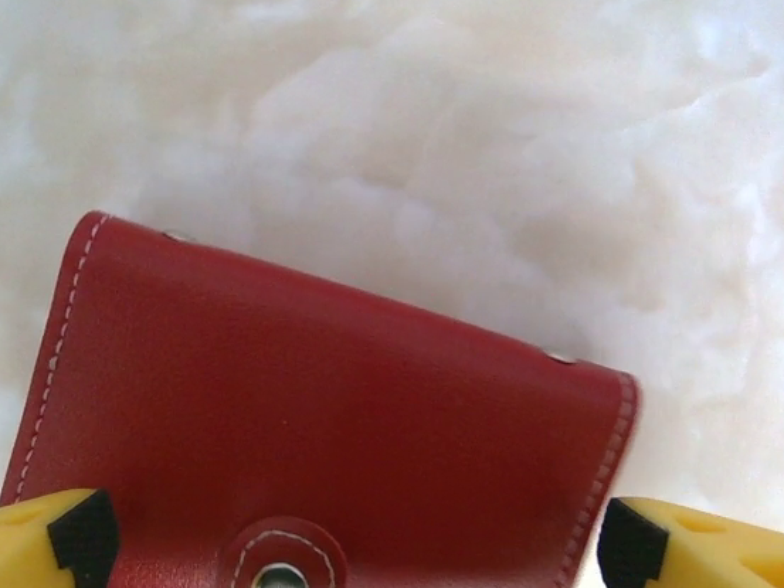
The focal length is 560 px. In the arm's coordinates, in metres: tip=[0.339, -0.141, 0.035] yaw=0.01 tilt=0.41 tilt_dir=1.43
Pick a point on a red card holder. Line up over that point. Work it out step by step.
Red card holder: pixel (270, 415)
Where the gripper would land: (358, 520)
Error right in the image ≈ -0.015 m
Error up in the image ≈ 0.017 m
Image right, in the arm's axes = (cos(yaw), sin(yaw)) = (cos(0.01), sin(0.01)) = (1.000, 0.010)
Image up, in the arm's axes = (-sin(yaw), cos(yaw)) = (-0.010, 1.000)
Move = error right · image right + error up · image up = -0.015 · (1.000, 0.010) + 0.017 · (-0.010, 1.000) = (-0.015, 0.017) m
Target = tip + move = (0.339, -0.141) + (-0.015, 0.017) = (0.324, -0.124) m
Distance to move = √((-0.015)² + 0.017²) = 0.023 m
Lined up to begin with (within 0.02 m)? 0.023 ≥ 0.02, so no
